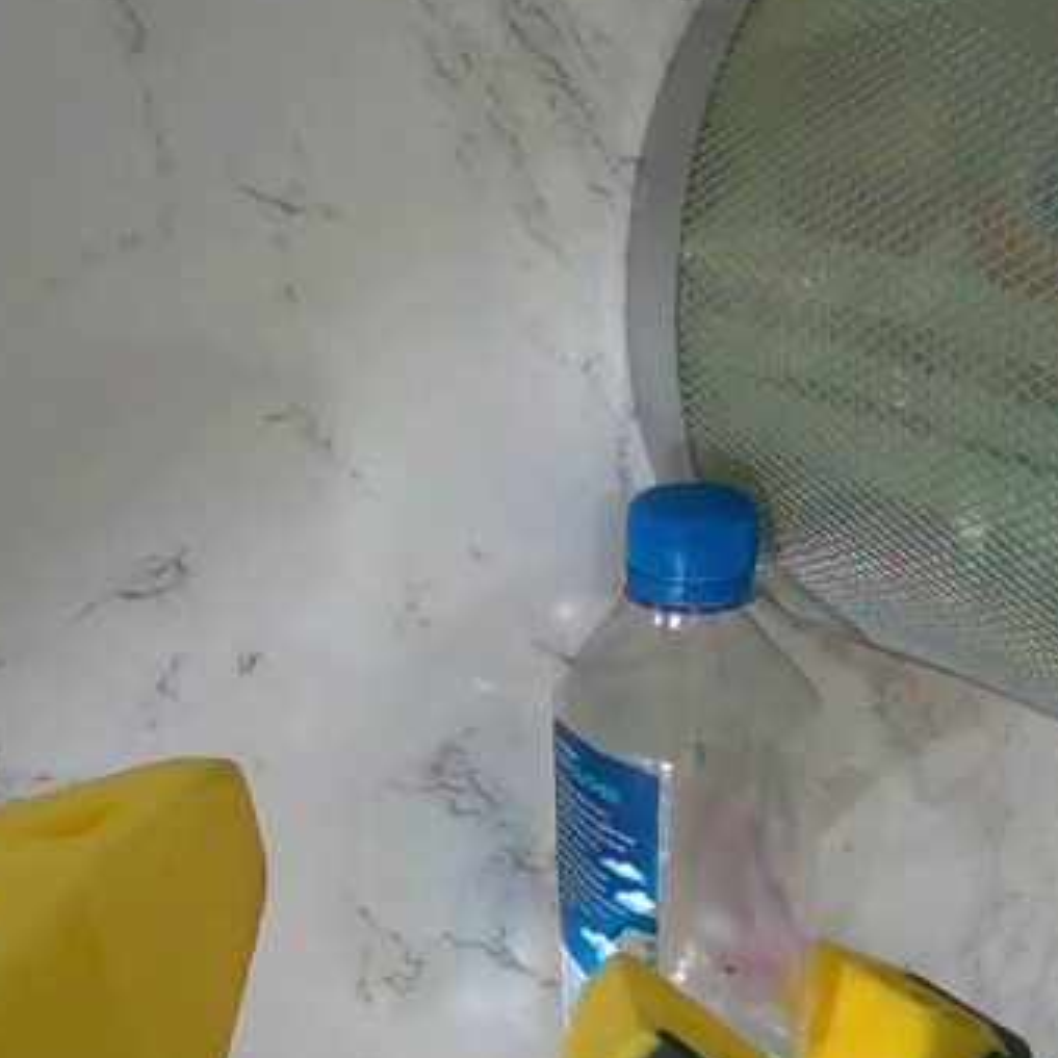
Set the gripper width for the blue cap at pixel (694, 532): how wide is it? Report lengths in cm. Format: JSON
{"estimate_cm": 2.9}
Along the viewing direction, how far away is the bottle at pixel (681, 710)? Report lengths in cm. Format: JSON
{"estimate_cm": 27.5}
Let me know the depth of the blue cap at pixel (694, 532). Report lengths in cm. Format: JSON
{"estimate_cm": 26.9}
